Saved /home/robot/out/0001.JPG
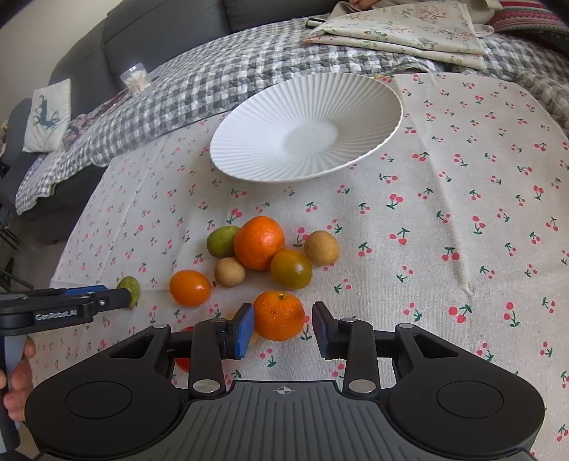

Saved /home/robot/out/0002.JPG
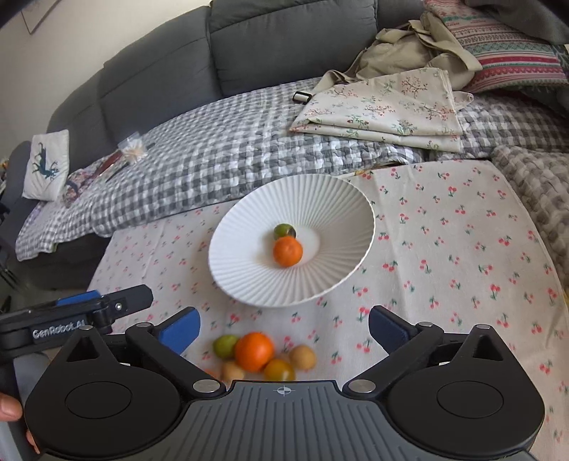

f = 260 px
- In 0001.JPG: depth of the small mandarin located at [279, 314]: 17 cm
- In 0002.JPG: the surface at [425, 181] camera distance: 34 cm
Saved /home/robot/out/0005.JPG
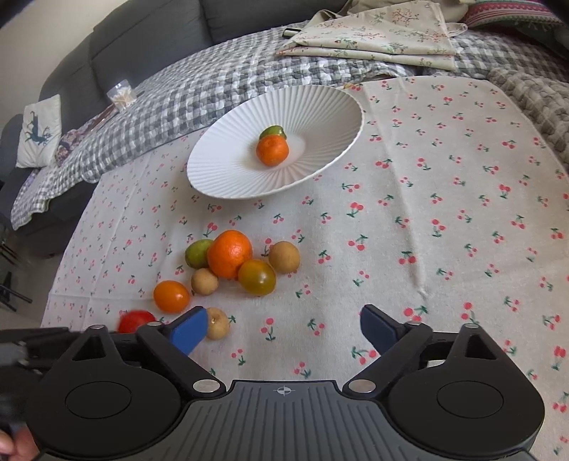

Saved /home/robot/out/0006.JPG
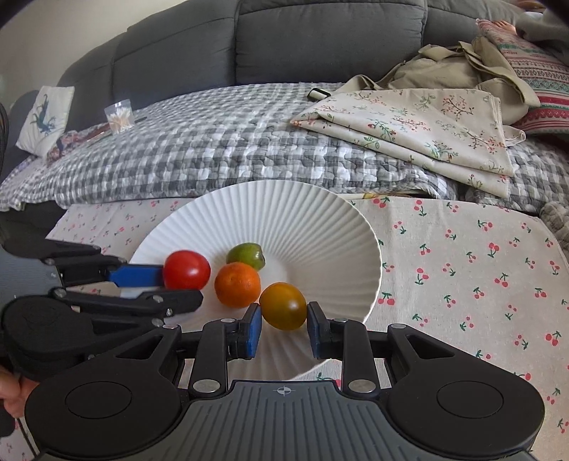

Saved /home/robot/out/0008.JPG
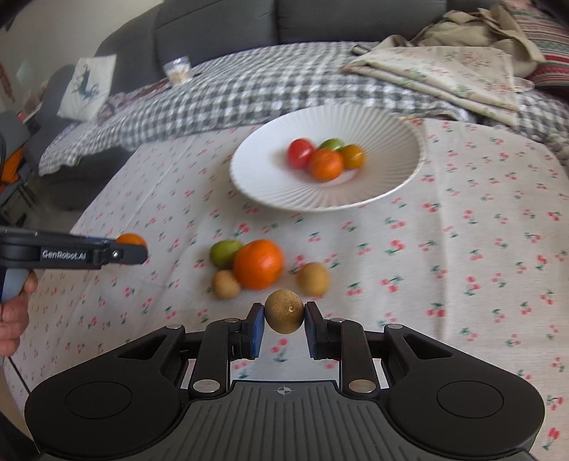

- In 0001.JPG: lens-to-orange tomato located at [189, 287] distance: 21 cm
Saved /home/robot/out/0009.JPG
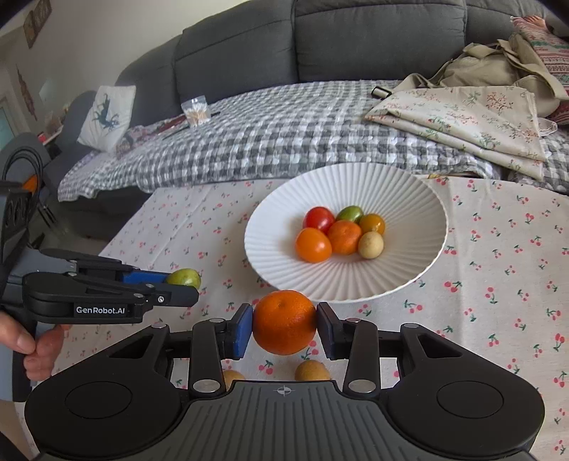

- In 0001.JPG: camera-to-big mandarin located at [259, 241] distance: 20 cm
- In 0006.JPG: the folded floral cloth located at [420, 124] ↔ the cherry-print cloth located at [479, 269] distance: 25 cm
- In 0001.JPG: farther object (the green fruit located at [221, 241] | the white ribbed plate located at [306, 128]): The white ribbed plate
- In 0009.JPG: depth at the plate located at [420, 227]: 25 cm
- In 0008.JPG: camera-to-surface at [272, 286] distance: 23 cm
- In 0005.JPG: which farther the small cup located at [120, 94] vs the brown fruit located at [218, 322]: The small cup
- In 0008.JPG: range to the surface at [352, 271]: 22 cm
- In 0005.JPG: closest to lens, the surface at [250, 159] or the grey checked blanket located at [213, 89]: The surface at [250, 159]
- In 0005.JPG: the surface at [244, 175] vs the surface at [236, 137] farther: The surface at [236, 137]
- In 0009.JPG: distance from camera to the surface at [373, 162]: 36 cm
